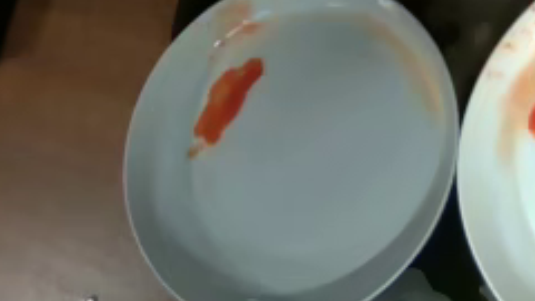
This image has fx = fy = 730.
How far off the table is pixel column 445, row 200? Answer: Its height is 0.015 m.
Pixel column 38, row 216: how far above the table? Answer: It's 0.000 m up.
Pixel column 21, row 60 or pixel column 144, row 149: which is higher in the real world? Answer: It's pixel column 144, row 149.
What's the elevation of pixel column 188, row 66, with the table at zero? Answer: Its height is 0.029 m.
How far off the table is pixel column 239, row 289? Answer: Its height is 0.018 m.
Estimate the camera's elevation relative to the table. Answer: It's 0.338 m up.
